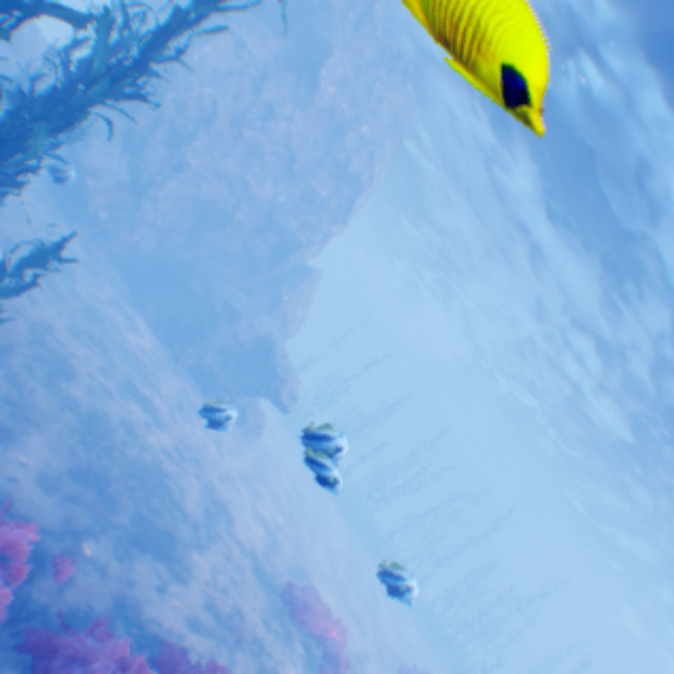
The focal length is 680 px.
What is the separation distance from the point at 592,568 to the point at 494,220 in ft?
129

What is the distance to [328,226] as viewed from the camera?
2753 cm

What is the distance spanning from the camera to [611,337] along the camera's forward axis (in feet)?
74.9

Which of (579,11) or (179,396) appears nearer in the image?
(579,11)

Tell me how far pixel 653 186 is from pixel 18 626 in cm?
1516

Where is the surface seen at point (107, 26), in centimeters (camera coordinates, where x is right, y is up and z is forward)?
(-261, 357, 884)

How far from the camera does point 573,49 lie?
1578 centimetres

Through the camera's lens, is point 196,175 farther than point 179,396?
Yes

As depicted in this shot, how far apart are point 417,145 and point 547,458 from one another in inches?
938

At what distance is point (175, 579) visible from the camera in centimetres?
1179

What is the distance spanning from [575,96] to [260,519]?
545 inches

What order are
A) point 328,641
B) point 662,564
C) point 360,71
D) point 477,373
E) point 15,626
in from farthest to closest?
point 477,373 → point 662,564 → point 360,71 → point 328,641 → point 15,626

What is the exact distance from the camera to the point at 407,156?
108 feet

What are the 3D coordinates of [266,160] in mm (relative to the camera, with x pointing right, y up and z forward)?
(-2272, 6016, 25183)

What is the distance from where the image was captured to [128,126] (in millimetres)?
22316

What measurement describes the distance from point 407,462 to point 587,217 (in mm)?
29297

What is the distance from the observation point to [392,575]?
10.4 m

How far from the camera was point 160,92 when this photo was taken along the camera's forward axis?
22.1m

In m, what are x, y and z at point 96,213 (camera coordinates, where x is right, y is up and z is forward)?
(-7.29, 3.66, 22.79)

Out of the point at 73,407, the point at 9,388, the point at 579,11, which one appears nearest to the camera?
the point at 9,388

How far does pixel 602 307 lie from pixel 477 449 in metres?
56.6

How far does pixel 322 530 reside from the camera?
2762cm
